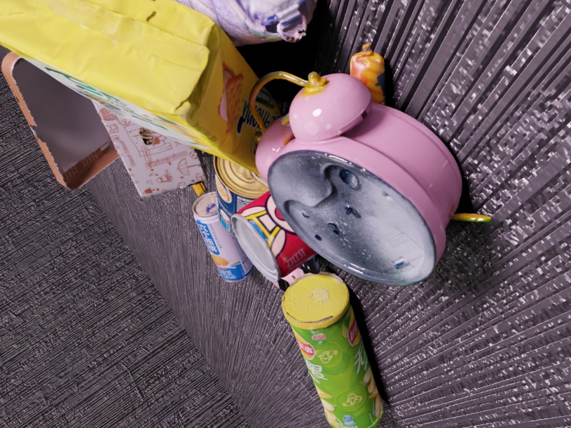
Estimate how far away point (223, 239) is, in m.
0.89
